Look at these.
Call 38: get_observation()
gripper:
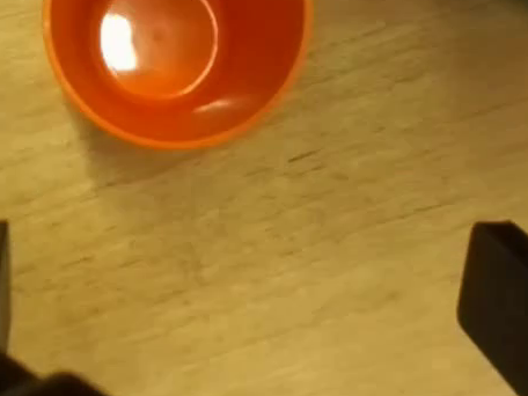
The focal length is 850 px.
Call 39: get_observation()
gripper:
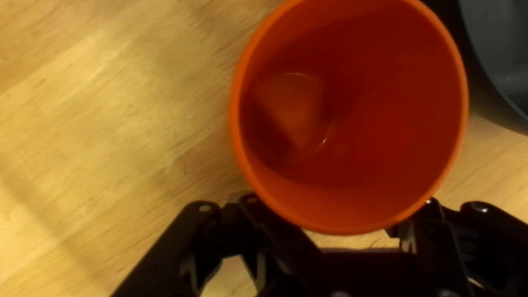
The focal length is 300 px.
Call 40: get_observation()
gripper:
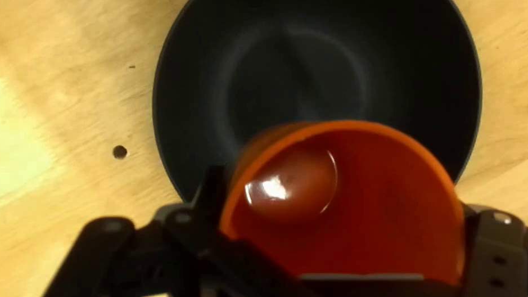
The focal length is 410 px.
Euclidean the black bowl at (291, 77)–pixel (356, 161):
10 cm
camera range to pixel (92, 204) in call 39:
16 cm
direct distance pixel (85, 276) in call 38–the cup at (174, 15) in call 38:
11 cm
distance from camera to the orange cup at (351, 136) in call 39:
16 cm
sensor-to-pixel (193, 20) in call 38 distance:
32 cm
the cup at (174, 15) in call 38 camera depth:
32 cm
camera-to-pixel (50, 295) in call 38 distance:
33 cm
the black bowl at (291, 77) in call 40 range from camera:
28 cm
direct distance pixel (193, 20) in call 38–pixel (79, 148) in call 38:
7 cm
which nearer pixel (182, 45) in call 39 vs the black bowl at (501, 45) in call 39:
Pixel (182, 45) in call 39
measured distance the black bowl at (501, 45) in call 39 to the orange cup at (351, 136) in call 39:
12 cm
